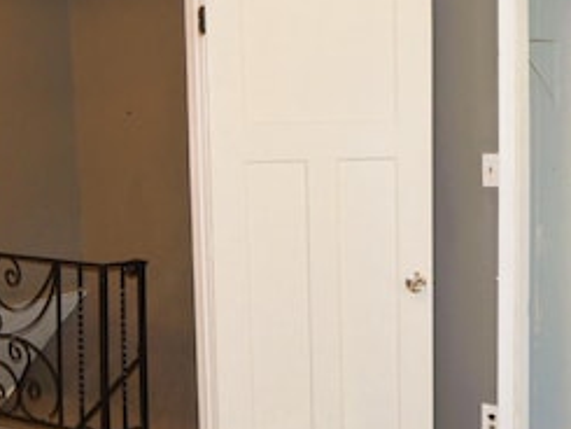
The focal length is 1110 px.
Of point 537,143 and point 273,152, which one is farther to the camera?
point 537,143

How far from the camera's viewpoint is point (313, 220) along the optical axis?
3.89m

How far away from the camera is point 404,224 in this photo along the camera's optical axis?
3.93 metres

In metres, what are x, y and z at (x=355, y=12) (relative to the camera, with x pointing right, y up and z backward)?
(0.24, 0.69, -3.84)

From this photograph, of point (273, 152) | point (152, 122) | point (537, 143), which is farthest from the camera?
point (152, 122)

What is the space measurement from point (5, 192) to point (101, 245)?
64 cm

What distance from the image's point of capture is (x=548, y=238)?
14.9ft

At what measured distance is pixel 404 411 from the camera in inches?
157

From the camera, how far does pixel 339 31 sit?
3.83 metres

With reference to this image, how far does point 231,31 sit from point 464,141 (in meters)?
0.91

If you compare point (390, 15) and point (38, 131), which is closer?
point (390, 15)

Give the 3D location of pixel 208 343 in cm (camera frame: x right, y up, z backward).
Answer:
(-27, -46, -394)

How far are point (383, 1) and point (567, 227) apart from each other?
1301 mm

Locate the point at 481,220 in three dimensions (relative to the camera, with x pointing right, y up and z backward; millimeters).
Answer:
(703, -21, -3955)

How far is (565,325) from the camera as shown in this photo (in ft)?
14.9

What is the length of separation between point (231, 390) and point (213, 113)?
967 mm

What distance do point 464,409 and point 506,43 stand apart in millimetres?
1335

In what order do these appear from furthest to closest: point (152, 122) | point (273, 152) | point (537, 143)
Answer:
point (152, 122) > point (537, 143) > point (273, 152)

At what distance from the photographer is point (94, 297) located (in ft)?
22.6

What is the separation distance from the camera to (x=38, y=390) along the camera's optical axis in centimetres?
610

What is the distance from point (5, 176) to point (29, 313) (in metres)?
0.87

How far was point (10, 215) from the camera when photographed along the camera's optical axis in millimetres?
6668

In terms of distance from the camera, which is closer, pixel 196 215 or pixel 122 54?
pixel 196 215
